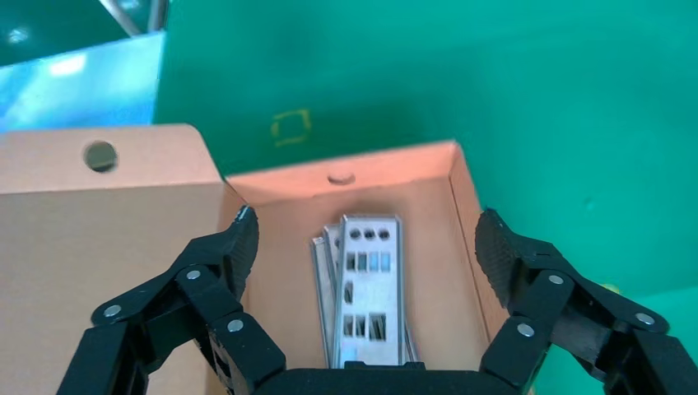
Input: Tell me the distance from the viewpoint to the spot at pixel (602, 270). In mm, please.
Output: 248
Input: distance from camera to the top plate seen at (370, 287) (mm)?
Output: 243
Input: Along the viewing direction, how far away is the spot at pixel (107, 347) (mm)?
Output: 81
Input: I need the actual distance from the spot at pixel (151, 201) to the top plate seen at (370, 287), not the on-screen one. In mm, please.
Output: 163
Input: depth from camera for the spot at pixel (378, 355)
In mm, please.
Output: 226
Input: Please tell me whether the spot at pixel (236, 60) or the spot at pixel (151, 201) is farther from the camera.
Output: spot at pixel (236, 60)
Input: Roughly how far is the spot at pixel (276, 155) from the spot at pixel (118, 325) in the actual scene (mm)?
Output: 243
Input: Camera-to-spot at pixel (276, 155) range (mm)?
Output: 319
